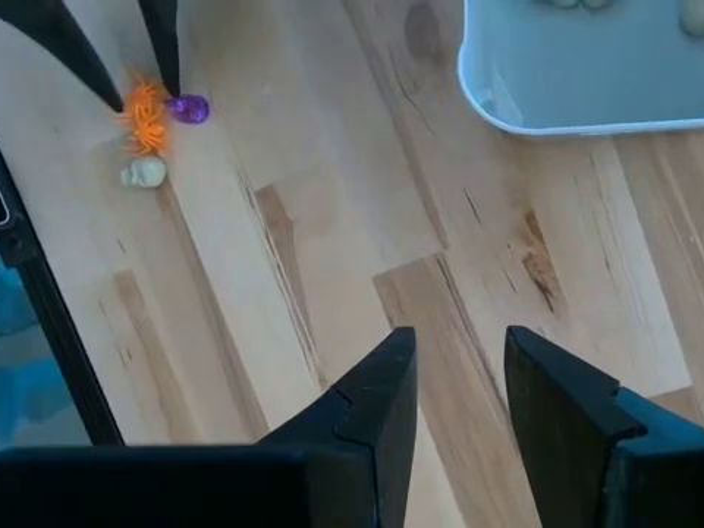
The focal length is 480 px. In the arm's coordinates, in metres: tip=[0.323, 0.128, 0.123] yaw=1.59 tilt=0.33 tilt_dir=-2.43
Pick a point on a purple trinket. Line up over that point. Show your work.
Purple trinket: at (187, 107)
Going straight down, the gripper lands at: (501, 275)
Offset right in the picture ≈ -0.163 m
Offset up in the picture ≈ 0.085 m
Picture right, in the arm's axes = (cos(yaw), sin(yaw)) = (cos(1.59), sin(1.59)) = (-0.019, 1.000)
Picture up, in the arm's axes = (-sin(yaw), cos(yaw)) = (-1.000, -0.019)
Move = offset right × picture right + offset up × picture up = -0.163 × (-0.019, 1.000) + 0.085 × (-1.000, -0.019) = (-0.082, -0.165) m
New position = tip + move = (0.323, 0.128) + (-0.082, -0.165) = (0.241, -0.037) m
Length of the move = √((-0.082)² + (-0.165)²) = 0.184 m
Lined up before moving (within 0.02 m)? 0.184 ≥ 0.02, so no
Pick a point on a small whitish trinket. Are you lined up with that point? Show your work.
Small whitish trinket: at (144, 175)
Going straight down, the gripper lands at: (501, 275)
Offset right in the picture ≈ -0.183 m
Offset up in the picture ≈ 0.050 m
Picture right, in the arm's axes = (cos(yaw), sin(yaw)) = (cos(1.59), sin(1.59)) = (-0.019, 1.000)
Picture up, in the arm's axes = (-sin(yaw), cos(yaw)) = (-1.000, -0.019)
Move = offset right × picture right + offset up × picture up = -0.183 × (-0.019, 1.000) + 0.050 × (-1.000, -0.019) = (-0.047, -0.184) m
New position = tip + move = (0.323, 0.128) + (-0.047, -0.184) = (0.276, -0.056) m
Length of the move = √((-0.047)² + (-0.184)²) = 0.190 m
Lined up (within 0.02 m)? 0.190 ≥ 0.02, so no
